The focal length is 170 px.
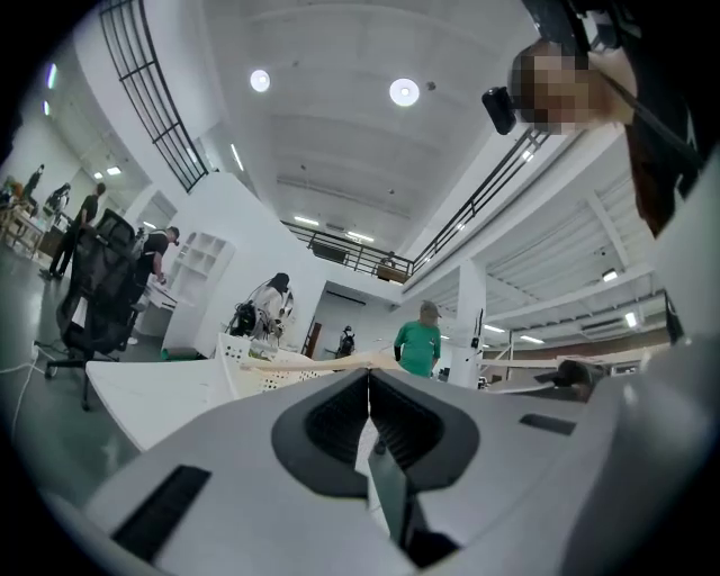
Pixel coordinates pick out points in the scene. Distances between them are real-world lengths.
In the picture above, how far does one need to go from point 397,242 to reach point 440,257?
5.056m

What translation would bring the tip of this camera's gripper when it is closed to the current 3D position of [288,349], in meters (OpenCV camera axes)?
(-0.927, 0.732, 1.861)

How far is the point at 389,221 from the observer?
646.6 cm

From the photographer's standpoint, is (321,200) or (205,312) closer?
(205,312)

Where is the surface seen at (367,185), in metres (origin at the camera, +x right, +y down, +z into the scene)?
(0.193, -3.474, 5.266)

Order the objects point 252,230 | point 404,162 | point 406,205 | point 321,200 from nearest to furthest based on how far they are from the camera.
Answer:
point 252,230 → point 404,162 → point 406,205 → point 321,200

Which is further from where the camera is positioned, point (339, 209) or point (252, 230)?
point (339, 209)

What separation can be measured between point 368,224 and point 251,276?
18.177 feet

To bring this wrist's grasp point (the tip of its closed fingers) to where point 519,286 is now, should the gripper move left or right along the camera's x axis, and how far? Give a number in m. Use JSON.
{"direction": "right", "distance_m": 2.918}

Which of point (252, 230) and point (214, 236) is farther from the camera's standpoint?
point (252, 230)

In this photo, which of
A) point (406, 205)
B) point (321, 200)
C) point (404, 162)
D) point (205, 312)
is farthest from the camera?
point (321, 200)

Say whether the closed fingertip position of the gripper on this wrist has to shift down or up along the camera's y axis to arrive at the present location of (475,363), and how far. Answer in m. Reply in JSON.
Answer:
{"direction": "down", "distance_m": 0.729}

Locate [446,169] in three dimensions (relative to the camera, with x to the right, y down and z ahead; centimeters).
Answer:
(230.6, -322.7, 382.0)

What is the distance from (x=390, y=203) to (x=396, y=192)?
0.494 m

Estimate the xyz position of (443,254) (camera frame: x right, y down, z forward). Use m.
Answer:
(1.311, -0.516, 2.533)

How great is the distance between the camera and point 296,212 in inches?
287.70

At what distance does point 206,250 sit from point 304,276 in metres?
1.726

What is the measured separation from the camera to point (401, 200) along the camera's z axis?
545.9 centimetres

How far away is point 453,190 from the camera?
11.748 ft

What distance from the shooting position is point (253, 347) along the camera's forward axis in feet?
1.303

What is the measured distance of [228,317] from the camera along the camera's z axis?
7.052ft

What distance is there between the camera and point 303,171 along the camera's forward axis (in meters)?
5.274

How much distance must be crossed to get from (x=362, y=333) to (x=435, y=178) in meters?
5.084

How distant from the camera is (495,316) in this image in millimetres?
1414

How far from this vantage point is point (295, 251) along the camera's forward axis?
8.965 ft

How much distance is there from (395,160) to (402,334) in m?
4.840

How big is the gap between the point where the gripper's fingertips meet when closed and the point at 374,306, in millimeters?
5152
